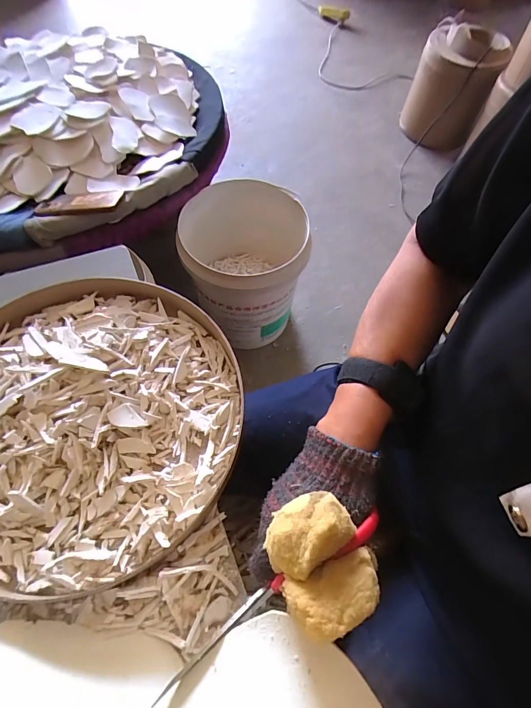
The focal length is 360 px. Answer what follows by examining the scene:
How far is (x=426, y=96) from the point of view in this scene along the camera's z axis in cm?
116.4

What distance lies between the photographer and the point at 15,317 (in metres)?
0.402

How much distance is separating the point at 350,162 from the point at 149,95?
2.426 feet

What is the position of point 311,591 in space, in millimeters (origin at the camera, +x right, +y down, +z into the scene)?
(28, 146, 222)

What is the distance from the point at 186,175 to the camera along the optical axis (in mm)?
777

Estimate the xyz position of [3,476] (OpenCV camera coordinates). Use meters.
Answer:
(-0.234, 0.110, 0.323)

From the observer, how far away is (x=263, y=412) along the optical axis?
0.434 m

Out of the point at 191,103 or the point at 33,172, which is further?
the point at 191,103

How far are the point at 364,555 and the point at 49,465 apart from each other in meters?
0.277

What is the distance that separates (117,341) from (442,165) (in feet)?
4.394

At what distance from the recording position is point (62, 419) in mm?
332

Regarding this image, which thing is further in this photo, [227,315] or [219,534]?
[227,315]

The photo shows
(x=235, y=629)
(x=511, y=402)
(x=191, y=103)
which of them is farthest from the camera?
(x=191, y=103)

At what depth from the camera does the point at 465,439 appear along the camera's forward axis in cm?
26.9

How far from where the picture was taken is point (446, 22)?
109.4cm

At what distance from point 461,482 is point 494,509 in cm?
3.0

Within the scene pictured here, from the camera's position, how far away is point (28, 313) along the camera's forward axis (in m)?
0.410

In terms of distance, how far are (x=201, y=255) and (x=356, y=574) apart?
2.876ft

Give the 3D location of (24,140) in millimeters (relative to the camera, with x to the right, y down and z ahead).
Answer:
(-489, -433, 733)

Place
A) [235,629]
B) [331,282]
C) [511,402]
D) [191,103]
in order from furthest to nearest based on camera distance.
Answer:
[331,282] > [191,103] > [235,629] > [511,402]

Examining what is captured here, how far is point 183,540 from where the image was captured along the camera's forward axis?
0.315 metres

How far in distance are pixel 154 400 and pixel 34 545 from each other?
0.156 m
